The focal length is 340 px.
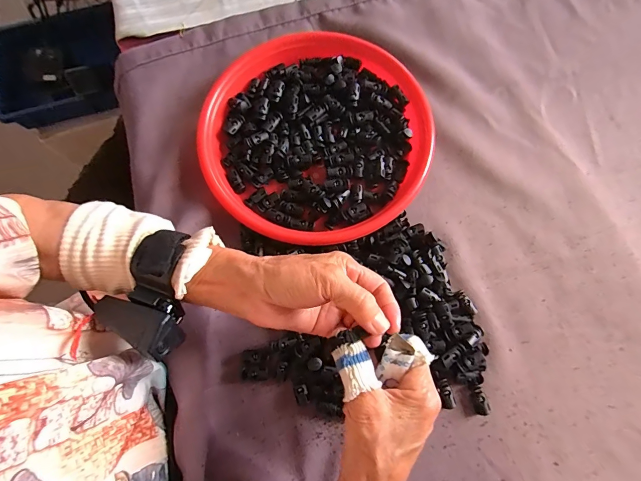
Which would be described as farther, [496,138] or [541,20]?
[541,20]

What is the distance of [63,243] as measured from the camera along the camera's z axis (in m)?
0.267

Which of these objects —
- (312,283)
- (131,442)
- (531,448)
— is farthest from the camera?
(531,448)

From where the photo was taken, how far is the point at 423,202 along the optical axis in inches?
15.21

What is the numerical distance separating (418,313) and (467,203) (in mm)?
143

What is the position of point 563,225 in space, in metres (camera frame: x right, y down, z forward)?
(0.267, -0.016, 0.376)

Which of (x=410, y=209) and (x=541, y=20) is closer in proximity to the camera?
(x=410, y=209)

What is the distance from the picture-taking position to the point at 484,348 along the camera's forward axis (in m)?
0.345

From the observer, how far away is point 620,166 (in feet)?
1.308

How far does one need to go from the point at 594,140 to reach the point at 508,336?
0.258 metres

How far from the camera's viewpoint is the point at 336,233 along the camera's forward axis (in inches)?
13.87

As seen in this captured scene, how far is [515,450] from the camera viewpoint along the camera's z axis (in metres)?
0.327

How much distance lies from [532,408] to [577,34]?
18.06 inches

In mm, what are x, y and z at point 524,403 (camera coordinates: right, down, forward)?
(200, 160, 337)

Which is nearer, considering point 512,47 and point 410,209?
point 410,209

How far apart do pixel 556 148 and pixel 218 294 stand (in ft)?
1.335

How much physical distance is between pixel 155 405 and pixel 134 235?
0.506 feet

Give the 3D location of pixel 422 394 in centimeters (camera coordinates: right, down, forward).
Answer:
(7.0, 10.5, 23.5)

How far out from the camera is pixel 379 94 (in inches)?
15.77

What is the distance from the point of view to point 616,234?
1.226 ft

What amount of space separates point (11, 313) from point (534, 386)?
439 millimetres

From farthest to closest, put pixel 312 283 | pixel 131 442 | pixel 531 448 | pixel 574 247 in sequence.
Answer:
pixel 574 247, pixel 531 448, pixel 131 442, pixel 312 283

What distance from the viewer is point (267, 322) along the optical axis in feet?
0.872
